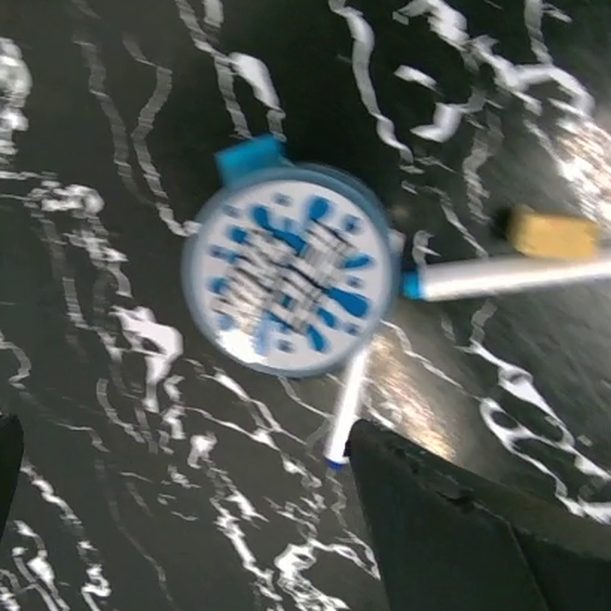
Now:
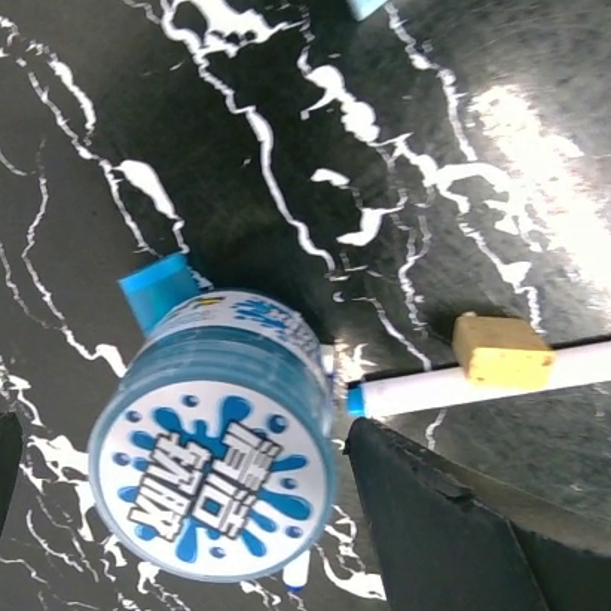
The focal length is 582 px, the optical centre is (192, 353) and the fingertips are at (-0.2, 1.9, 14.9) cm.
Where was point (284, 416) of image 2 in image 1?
[359, 218]
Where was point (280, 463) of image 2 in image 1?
[349, 262]
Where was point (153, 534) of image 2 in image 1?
[233, 325]
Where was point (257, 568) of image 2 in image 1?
[317, 363]
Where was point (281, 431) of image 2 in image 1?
[354, 232]
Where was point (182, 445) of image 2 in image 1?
[269, 241]
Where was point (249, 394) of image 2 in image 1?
[331, 196]
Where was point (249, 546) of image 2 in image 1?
[313, 341]
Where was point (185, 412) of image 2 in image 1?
[275, 209]
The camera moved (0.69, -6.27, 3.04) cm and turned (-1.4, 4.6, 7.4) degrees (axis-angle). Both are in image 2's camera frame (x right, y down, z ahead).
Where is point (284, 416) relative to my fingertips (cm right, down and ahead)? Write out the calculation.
Same point in image 1: (359, 218)
Lens distortion: small
Without the rotation = (359, 218) rotated by (1.4, -4.6, -7.4) degrees = (291, 188)
Shift in y = 188 − 416 = -228 px
Pixels from centre = 188 − 353 = -165 px
Depth = (focal length × move down − pixels from centre × move ahead) ÷ shift = (582 × (-6.27) − (-165) × 3.04) ÷ (-228) = (-3649.14 − (-501.6)) ÷ (-228) = -3147.54 ÷ (-228) = 13.8 cm
Right of the camera = (x − centre x) × depth ÷ focal length = (284 − 192) × 13.8 ÷ 582 = 2.2 cm
Down from the camera = (y − centre y) × depth ÷ focal length = (416 − 353) × 13.8 ÷ 582 = 1.5 cm
Offset = (right, down, depth) − fingertips = (2.2, 1.5, 13.8) − (-0.2, 1.9, 14.9) = (2.4, -0.4, -1.1) cm
Between the fingers? maybe
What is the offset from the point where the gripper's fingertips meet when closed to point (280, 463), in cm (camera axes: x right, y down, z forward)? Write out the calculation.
Same point in image 1: (349, 262)
Lens distortion: small
Without the rotation = (349, 262) rotated by (1.4, -4.6, -7.4) degrees = (287, 233)
Shift in y = 233 − 463 = -230 px
Pixels from centre = 233 − 353 = -120 px
Depth = (focal length × move down − pixels from centre × move ahead) ÷ shift = (582 × (-6.27) − (-120) × 3.04) ÷ (-230) = (-3649.14 − (-364.8)) ÷ (-230) = -3284.34 ÷ (-230) = 14.3 cm
Right of the camera = (x − centre x) × depth ÷ focal length = (280 − 192) × 14.3 ÷ 582 = 2.2 cm
Down from the camera = (y − centre y) × depth ÷ focal length = (463 − 353) × 14.3 ÷ 582 = 2.7 cm
Offset = (right, down, depth) − fingertips = (2.2, 2.7, 14.3) − (-0.2, 1.9, 14.9) = (2.4, 0.8, -0.6) cm
Between the fingers? maybe
